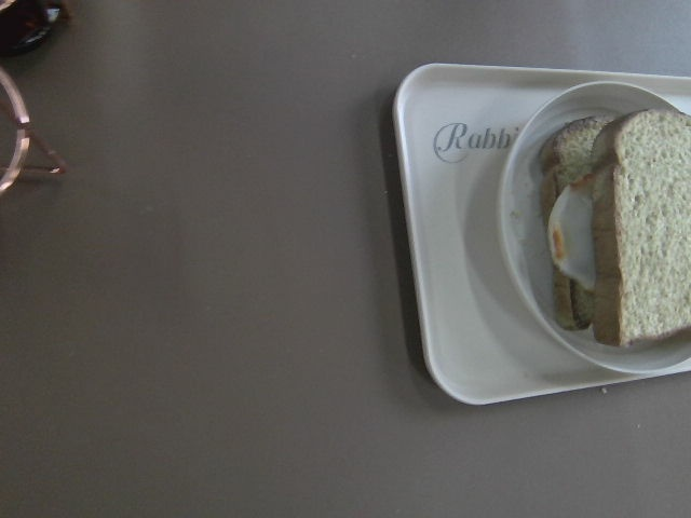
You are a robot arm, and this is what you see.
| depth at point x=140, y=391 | 272 mm |
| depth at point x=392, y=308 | 314 mm |
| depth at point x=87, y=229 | 273 mm |
